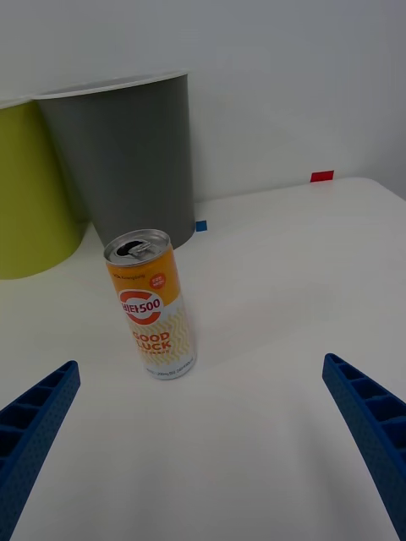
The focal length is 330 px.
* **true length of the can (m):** 0.139
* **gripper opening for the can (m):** 0.047
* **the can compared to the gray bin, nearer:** can
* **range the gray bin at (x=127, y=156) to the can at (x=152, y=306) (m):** 0.232
